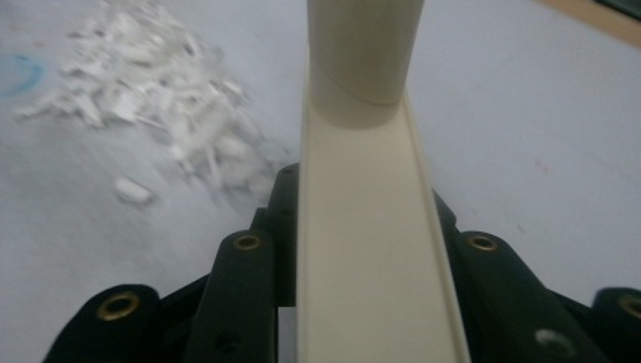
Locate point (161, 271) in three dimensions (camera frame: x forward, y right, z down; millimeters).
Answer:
(152, -74, 42)

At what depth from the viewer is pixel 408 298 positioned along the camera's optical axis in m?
0.065

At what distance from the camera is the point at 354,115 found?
0.099 m

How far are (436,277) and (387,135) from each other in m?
0.043

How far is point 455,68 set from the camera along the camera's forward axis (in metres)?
0.245

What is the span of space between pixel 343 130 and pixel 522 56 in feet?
0.786

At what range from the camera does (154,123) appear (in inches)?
7.75

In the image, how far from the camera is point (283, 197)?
0.300ft

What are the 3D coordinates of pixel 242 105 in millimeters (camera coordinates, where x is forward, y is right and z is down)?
(210, -49, -49)

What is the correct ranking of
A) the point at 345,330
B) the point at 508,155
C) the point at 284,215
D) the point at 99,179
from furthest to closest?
the point at 508,155 > the point at 99,179 > the point at 284,215 > the point at 345,330

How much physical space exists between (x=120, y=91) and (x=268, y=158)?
0.105 meters

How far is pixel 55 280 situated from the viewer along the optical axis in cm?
14.6

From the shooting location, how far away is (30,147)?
183mm

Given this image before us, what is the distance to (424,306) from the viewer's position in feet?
0.210

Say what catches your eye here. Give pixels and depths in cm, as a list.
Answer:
- cream brush (363,152): 9.1 cm
- scraps (162,83): 21.3 cm

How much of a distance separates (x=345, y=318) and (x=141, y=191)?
0.489 ft

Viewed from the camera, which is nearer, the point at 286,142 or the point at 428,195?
the point at 428,195
